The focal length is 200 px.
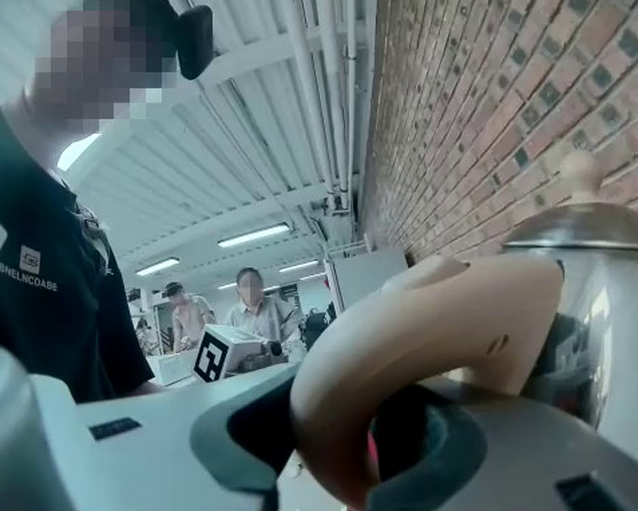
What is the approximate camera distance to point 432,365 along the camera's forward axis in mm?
55

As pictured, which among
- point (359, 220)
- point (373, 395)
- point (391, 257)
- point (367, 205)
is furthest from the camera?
point (359, 220)

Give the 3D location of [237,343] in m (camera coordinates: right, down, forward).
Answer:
(-0.089, 0.092, 0.199)

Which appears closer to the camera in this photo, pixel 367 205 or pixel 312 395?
pixel 312 395

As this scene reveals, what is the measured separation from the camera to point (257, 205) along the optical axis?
2869mm

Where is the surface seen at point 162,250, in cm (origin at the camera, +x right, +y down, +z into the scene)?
(-269.5, -11.9, 308.8)

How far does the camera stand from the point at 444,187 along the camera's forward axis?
708mm

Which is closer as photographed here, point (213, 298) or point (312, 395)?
point (312, 395)

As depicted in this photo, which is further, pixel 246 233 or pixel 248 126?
pixel 246 233

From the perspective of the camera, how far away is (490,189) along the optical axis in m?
0.463

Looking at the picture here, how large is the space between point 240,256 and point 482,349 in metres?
4.034

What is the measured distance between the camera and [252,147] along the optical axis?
190.2cm

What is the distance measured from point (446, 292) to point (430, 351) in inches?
0.78

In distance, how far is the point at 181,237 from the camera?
300.2 cm

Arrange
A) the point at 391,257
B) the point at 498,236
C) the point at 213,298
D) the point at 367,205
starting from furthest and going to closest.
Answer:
the point at 213,298
the point at 367,205
the point at 391,257
the point at 498,236

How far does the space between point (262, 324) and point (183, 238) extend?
101.12 inches

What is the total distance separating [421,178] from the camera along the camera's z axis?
2.874 ft

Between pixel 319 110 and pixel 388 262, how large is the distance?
3.691 feet

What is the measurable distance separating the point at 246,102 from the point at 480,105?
1.682 m

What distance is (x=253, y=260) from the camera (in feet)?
12.345

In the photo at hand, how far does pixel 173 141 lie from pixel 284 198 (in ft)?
4.935

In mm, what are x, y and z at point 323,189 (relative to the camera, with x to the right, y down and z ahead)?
(47, -904, 2713)

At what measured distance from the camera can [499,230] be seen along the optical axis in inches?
18.21
